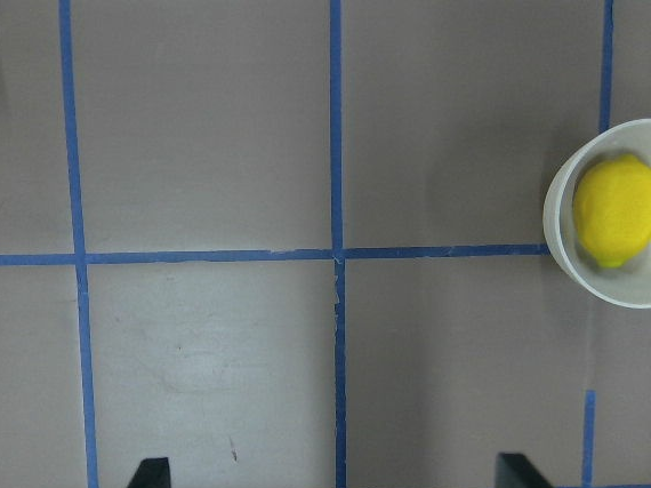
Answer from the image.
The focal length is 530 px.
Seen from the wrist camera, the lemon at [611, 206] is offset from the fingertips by 26 cm to the right.
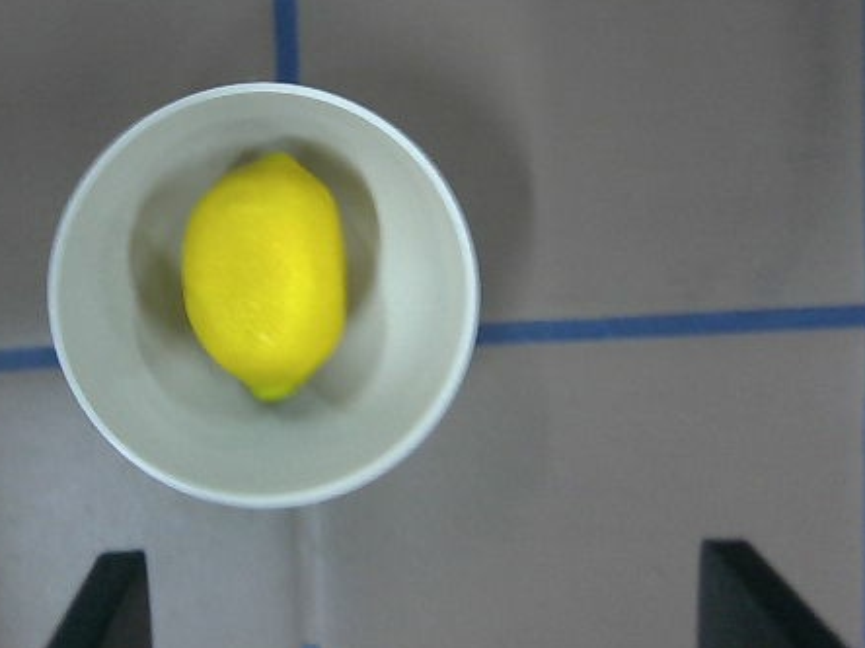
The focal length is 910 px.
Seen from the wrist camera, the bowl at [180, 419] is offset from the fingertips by 8 cm to the left.
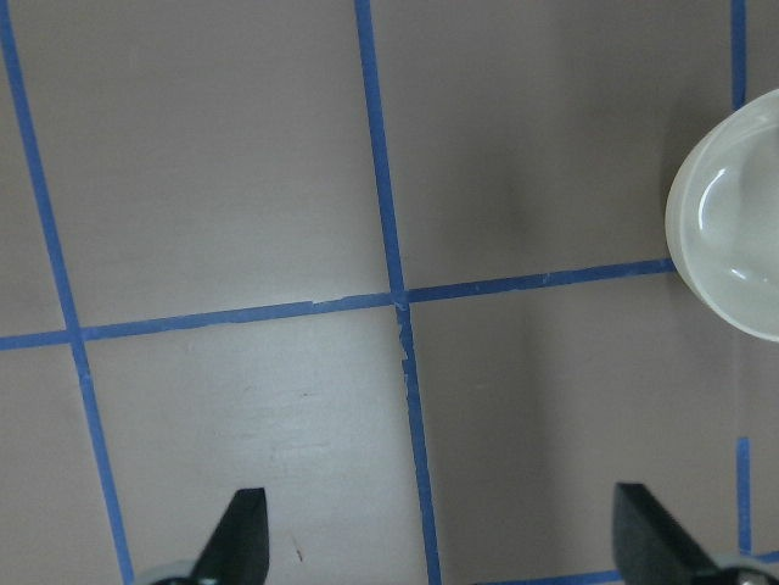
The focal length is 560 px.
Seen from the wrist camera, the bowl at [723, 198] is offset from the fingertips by 21 cm to the right.
